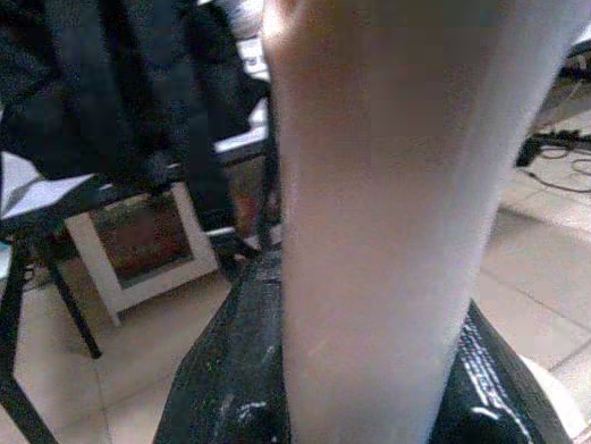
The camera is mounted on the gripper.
pixel (55, 157) depth value - 53 cm.
estimated depth of pixel (216, 236) - 51 cm.
pixel (77, 57) camera range - 39 cm.
pixel (165, 70) camera distance - 42 cm.
